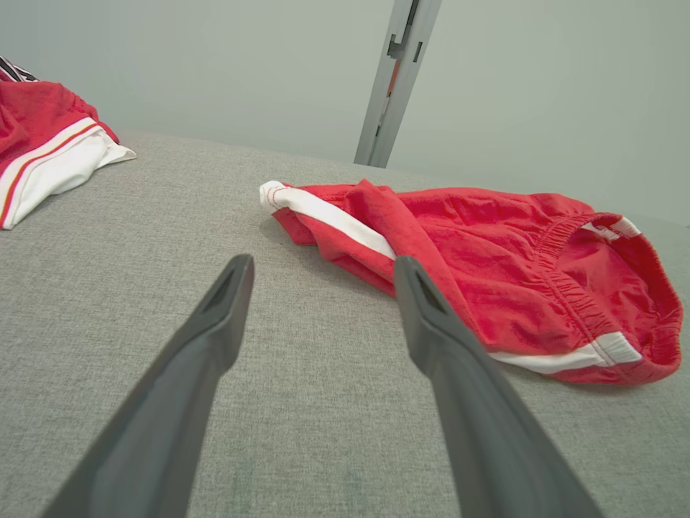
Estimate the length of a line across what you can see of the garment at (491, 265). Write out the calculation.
Real span ≈ 32.1 cm
Edge pixels: (260, 189), (681, 327)
Span in pixels = √((681 - 260)² + (327 - 189)²) = 443 px
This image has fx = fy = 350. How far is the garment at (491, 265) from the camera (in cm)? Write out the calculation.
Depth = focal length × real span / span in pixels = 350 × 32.1 / 443 = 25.4 cm
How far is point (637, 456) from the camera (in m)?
0.191
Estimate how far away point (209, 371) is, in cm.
7.3
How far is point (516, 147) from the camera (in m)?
0.771
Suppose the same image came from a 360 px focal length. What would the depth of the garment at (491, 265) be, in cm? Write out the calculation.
Depth = focal length × real span / span in pixels = 360 × 32.1 / 443 = 26.1 cm
